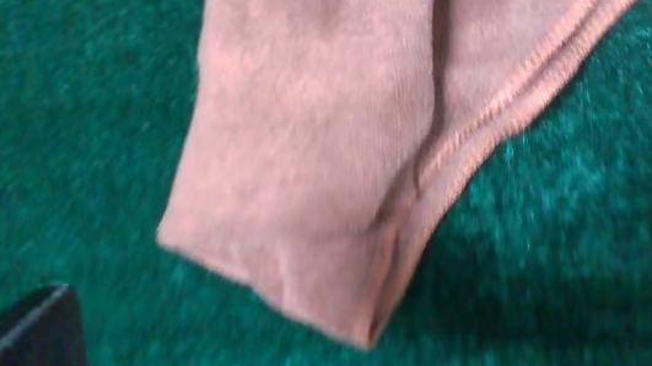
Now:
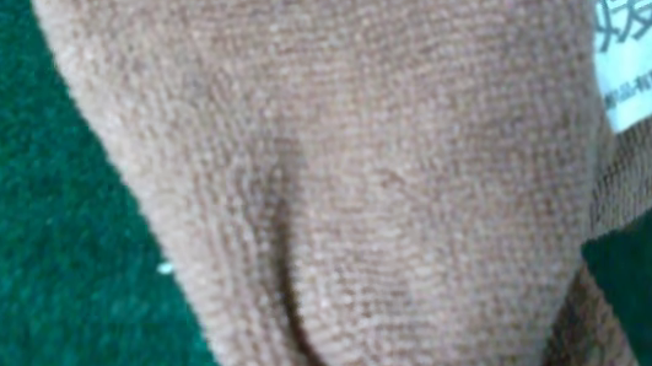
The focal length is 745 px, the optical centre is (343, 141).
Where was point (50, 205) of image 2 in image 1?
[131, 74]
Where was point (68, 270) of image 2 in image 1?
[146, 130]
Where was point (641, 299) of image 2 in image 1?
[638, 140]
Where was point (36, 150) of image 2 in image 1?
[118, 27]
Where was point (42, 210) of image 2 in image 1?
[124, 79]
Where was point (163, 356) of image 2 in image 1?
hidden
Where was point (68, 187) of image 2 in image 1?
[144, 58]
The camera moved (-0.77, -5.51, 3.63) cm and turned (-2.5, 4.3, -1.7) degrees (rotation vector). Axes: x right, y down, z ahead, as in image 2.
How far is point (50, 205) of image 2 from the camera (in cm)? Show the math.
Same point in image 1: (131, 74)
Lens distortion: small
Corrected for the turn = (131, 74) rotated by (2.5, -4.3, 1.7) degrees = (71, 32)
Disparity in y = 32 - 205 = -173 px
Pixels from centre = 32 - 141 = -109 px
Depth = (focal length × move down - pixels from centre × move ahead) / disparity = (745 × (-5.51) - (-109) × 3.63) / (-173) = (-4104.95 - (-395.67)) / (-173) = -3709.28 / (-173) = 21.4 cm
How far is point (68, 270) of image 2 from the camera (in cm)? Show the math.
Same point in image 1: (146, 130)
Lens distortion: small
Corrected for the turn = (146, 130) rotated by (2.5, -4.3, 1.7) degrees = (85, 90)
Disparity in y = 90 - 270 = -180 px
Pixels from centre = 90 - 141 = -51 px
Depth = (focal length × move down - pixels from centre × move ahead) / disparity = (745 × (-5.51) - (-51) × 3.63) / (-180) = (-4104.95 - (-185.13)) / (-180) = -3919.82 / (-180) = 21.8 cm
